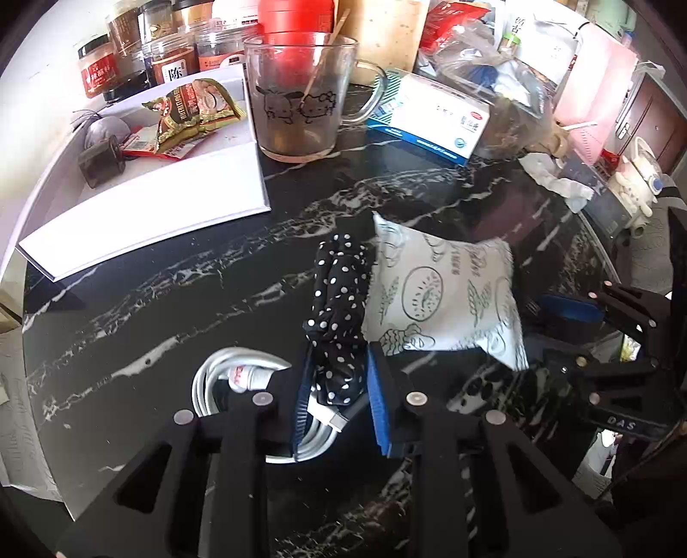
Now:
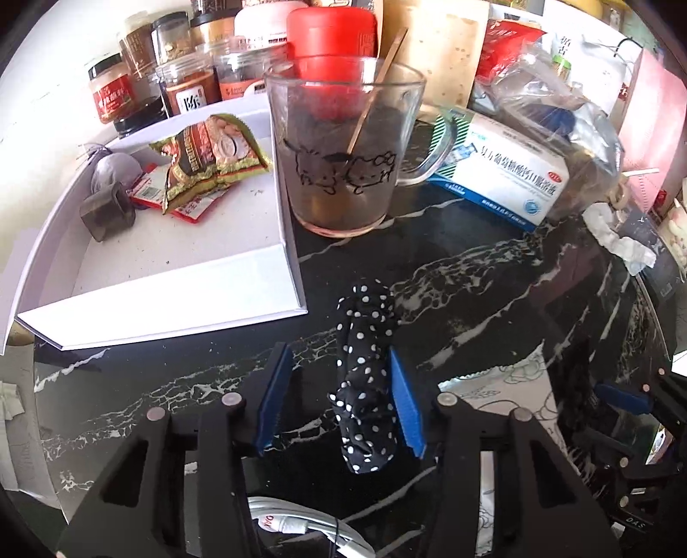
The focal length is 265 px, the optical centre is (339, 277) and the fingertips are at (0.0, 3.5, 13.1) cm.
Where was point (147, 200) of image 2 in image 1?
[137, 150]
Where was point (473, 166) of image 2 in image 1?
[407, 112]
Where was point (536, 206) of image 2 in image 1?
[464, 141]
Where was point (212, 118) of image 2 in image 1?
[197, 81]
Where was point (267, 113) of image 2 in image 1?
[240, 80]
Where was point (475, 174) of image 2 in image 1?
[409, 119]
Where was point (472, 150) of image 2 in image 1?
[405, 99]
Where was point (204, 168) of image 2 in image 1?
[190, 117]
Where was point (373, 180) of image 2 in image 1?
[320, 112]
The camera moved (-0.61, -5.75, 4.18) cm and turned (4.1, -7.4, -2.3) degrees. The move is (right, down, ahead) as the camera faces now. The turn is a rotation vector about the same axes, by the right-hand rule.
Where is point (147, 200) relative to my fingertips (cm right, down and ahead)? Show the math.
In image 1: (137, 150)
Lens distortion: too large to triangulate
Estimated depth ≈ 19.1 cm
Right of the camera ≈ -18.0 cm
Down from the camera ≈ -7.2 cm
Offset = (right, down, depth) - fingertips = (-18.0, -7.2, 19.1) - (0.0, 3.5, 13.1) = (-18.0, -10.7, 6.0) cm
Between the fingers? no
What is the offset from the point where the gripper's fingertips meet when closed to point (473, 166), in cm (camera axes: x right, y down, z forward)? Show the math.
In image 1: (407, 112)
Lens distortion: too large to triangulate
Estimated depth ≈ 18.7 cm
Right of the camera ≈ 11.2 cm
Down from the camera ≈ -9.2 cm
Offset = (right, down, depth) - fingertips = (11.2, -9.2, 18.7) - (0.0, 3.5, 13.1) = (11.2, -12.7, 5.6) cm
Between the fingers? no
